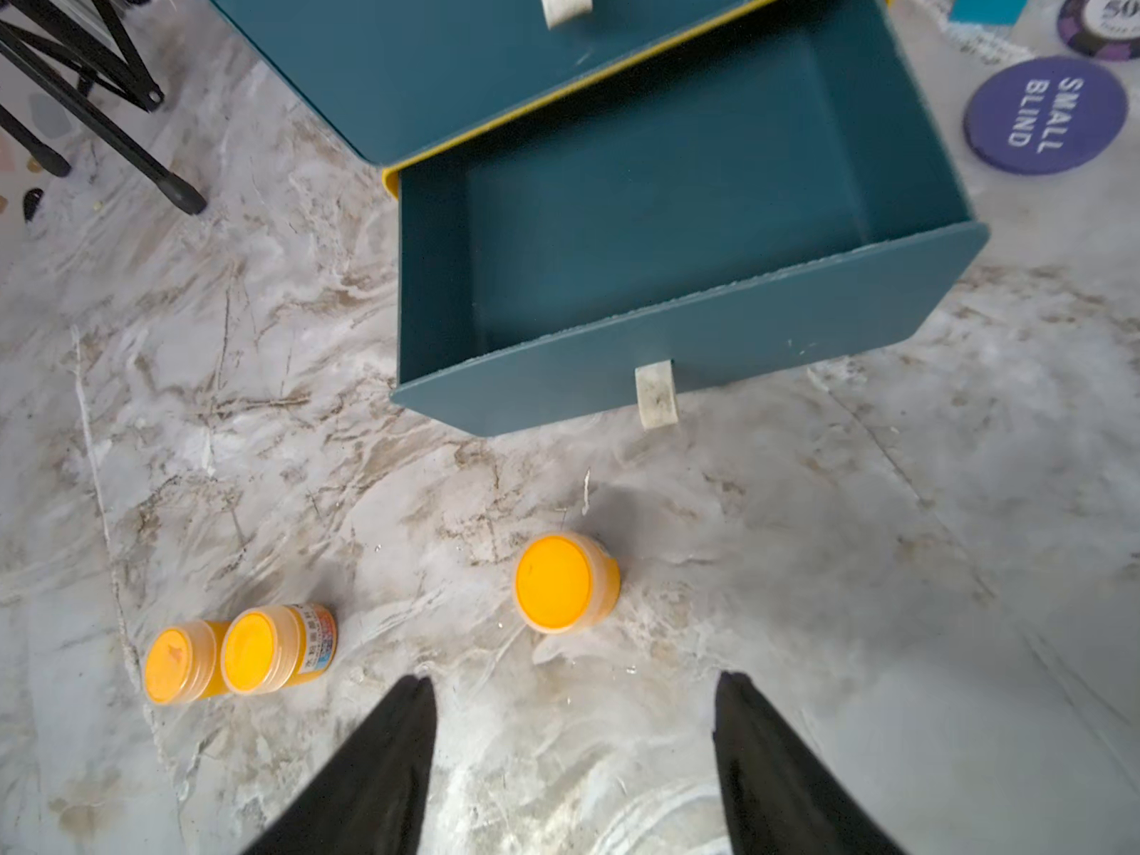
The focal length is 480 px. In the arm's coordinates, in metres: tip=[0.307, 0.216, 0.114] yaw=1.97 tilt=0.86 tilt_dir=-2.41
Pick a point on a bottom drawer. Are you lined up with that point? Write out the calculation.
Bottom drawer: pixel (677, 340)
Going straight down, the gripper lands at: (669, 652)
Offset right in the image ≈ 0.018 m
Offset up in the image ≈ 0.094 m
Image right, in the arm's axes = (cos(yaw), sin(yaw)) = (cos(1.97), sin(1.97)) = (-0.389, 0.921)
Image up, in the arm's axes = (-sin(yaw), cos(yaw)) = (-0.921, -0.389)
Move = offset right × image right + offset up × image up = 0.018 × (-0.389, 0.921) + 0.094 × (-0.921, -0.389) = (-0.094, -0.020) m
Goal = tip + move = (0.307, 0.216) + (-0.094, -0.020) = (0.213, 0.196) m
Length of the move = √((-0.094)² + (-0.020)²) = 0.096 m
Lined up (within 0.02 m)? 0.096 ≥ 0.02, so no
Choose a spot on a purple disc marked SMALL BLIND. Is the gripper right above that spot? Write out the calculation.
Purple disc marked SMALL BLIND: pixel (1043, 115)
Going straight down, the gripper lands at: (669, 652)
Offset right in the image ≈ 0.155 m
Offset up in the image ≈ 0.182 m
Image right, in the arm's axes = (cos(yaw), sin(yaw)) = (cos(1.97), sin(1.97)) = (-0.389, 0.921)
Image up, in the arm's axes = (-sin(yaw), cos(yaw)) = (-0.921, -0.389)
Move = offset right × image right + offset up × image up = 0.155 × (-0.389, 0.921) + 0.182 × (-0.921, -0.389) = (-0.228, 0.072) m
Goal = tip + move = (0.307, 0.216) + (-0.228, 0.072) = (0.079, 0.288) m
Length of the move = √((-0.228)² + 0.072²) = 0.239 m
Lined up (within 0.02 m)? 0.239 ≥ 0.02, so no
